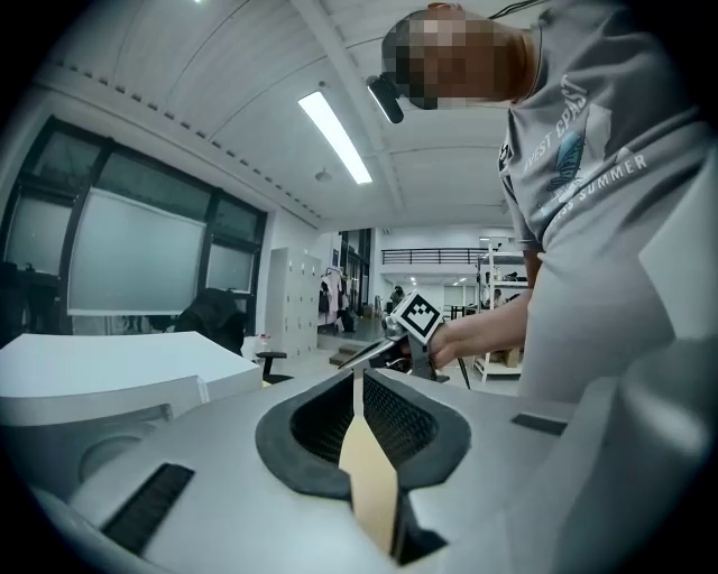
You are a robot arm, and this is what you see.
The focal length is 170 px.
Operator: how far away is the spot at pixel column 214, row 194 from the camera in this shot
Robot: 1.84 m.
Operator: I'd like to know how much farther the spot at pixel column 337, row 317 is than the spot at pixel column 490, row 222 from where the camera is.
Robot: 1.54 m.
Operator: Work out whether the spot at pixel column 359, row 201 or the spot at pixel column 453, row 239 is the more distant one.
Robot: The spot at pixel column 453, row 239.
